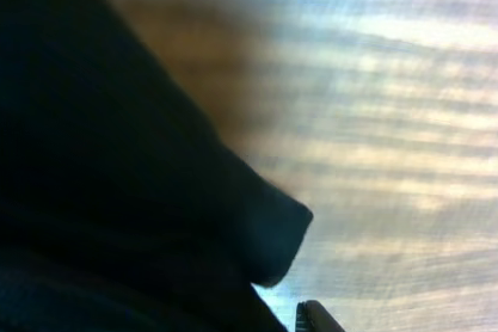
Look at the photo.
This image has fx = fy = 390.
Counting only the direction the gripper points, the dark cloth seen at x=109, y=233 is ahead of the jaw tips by 21 millimeters.
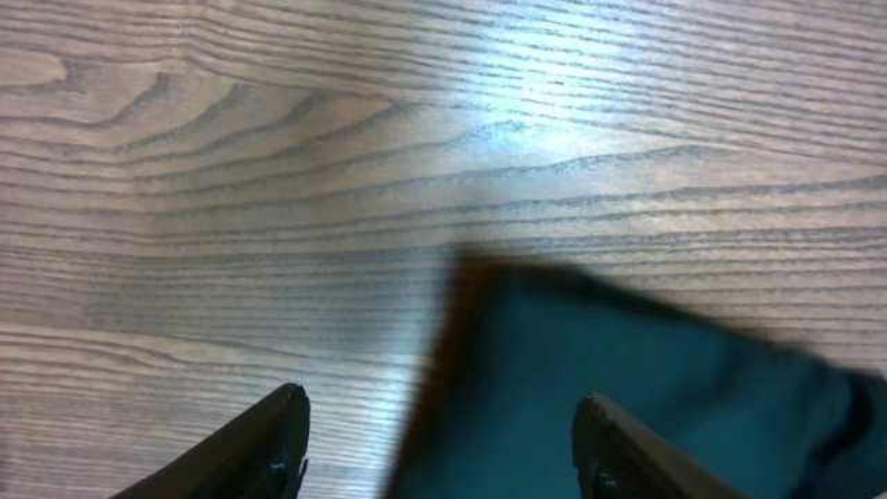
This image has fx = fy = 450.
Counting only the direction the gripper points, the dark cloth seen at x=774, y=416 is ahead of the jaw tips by 104 millimeters.
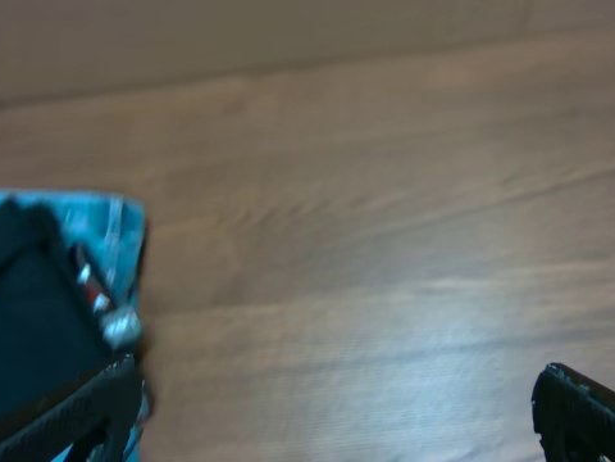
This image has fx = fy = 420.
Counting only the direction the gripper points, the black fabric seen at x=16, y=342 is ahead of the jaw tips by 180 millimeters.
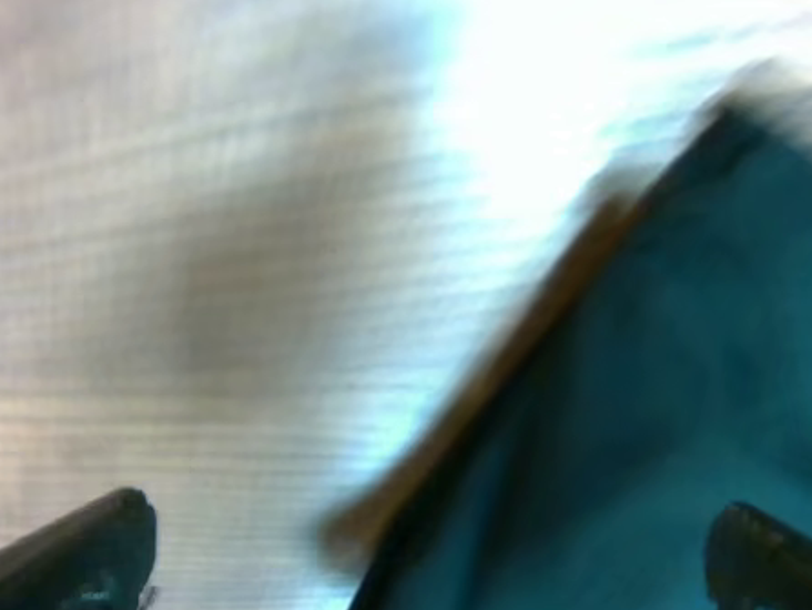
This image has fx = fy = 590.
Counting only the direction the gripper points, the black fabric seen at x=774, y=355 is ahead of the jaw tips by 89 millimeters.
